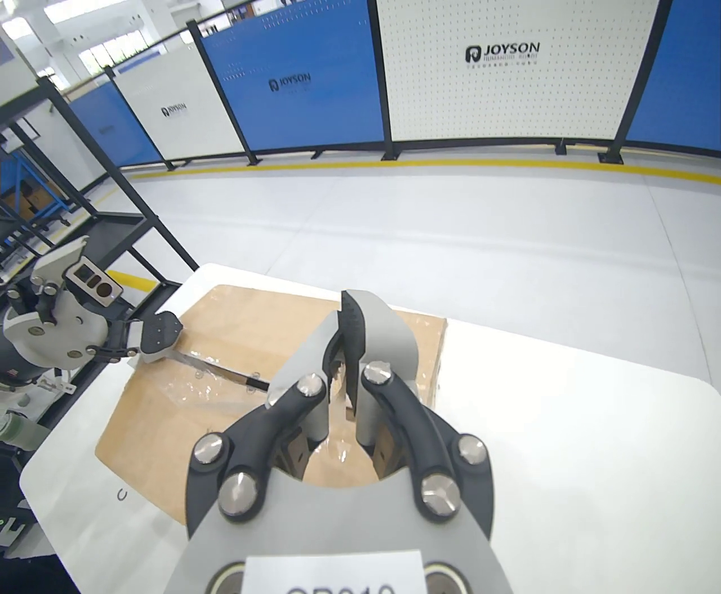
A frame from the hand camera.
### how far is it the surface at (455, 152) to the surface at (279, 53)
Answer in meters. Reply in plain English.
The estimated distance from the surface at (279, 53) to the surface at (455, 152) is 1.56 metres.

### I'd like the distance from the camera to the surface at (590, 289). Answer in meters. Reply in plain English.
Along the camera's viewing axis, the surface at (590, 289) is 1.15 metres out.

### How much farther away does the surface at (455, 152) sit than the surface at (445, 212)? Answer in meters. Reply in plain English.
The depth of the surface at (455, 152) minus the depth of the surface at (445, 212) comes out to 0.46 metres.

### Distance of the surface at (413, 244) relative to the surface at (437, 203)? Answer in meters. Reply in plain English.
The direct distance between the surface at (437, 203) and the surface at (413, 244) works out to 0.43 metres.

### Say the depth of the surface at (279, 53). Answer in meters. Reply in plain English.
The surface at (279, 53) has a depth from the camera of 1.95 metres.

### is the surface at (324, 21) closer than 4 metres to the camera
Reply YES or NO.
YES.

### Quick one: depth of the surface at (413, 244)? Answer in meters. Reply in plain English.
Along the camera's viewing axis, the surface at (413, 244) is 1.55 metres out.

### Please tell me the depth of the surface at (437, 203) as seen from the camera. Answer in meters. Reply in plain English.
The distance between the lens and the surface at (437, 203) is 1.76 metres.

